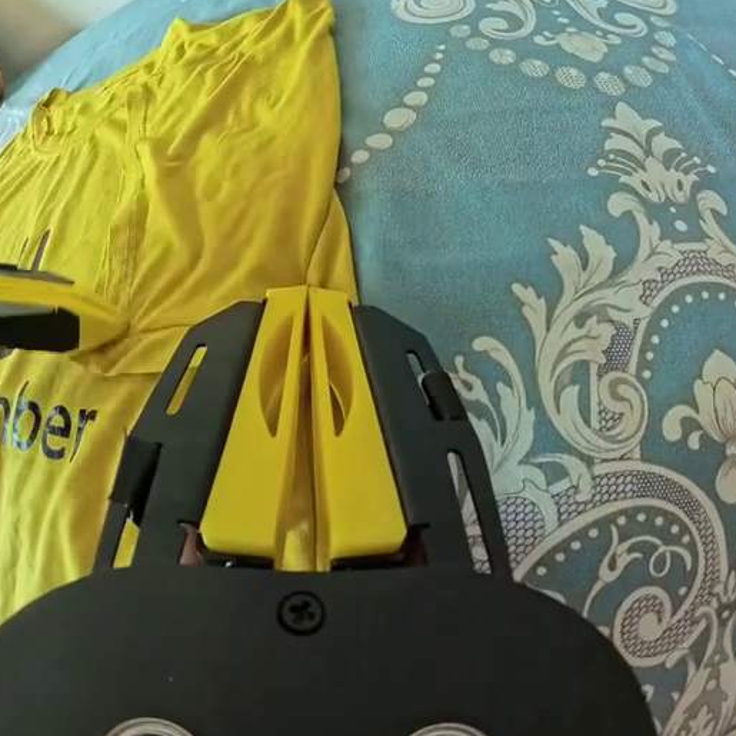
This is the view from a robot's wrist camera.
the spot at pixel column 536, row 60 depth value (metres):
0.220
closest between the spot at pixel column 428, row 323 and the spot at pixel column 142, row 175:
spot at pixel column 428, row 323
distance camera to the spot at pixel column 562, row 106 (metres):
0.207
camera-to-spot at pixel column 620, row 40 distance (metres):
0.207
